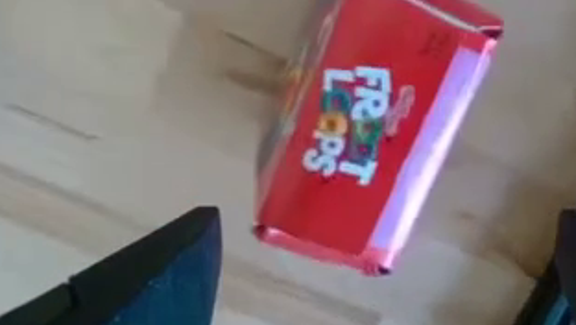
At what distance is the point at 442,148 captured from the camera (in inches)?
5.80

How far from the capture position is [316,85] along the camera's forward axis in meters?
0.14

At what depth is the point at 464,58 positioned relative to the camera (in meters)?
0.14

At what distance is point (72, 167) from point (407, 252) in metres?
0.16

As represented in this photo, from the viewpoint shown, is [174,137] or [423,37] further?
[174,137]

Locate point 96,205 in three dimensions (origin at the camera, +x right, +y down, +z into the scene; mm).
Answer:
(-85, 19, 280)

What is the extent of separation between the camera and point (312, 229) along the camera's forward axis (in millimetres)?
153

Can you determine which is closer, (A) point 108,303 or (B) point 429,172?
(A) point 108,303

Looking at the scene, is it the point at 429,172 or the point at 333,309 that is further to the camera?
the point at 333,309

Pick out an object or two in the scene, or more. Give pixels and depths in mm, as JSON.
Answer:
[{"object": "red cereal box", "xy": [375, 113], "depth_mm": 143}]

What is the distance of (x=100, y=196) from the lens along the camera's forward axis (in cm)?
27.9

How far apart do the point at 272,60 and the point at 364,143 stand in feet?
0.42

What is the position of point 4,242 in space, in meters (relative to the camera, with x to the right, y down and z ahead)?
(-0.127, 0.036, 0.284)

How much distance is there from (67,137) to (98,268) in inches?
8.02

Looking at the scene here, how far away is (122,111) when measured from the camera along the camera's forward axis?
0.880ft

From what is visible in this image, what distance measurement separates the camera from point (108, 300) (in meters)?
0.07

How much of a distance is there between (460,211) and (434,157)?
0.15 metres

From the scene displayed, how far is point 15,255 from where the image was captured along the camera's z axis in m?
0.29
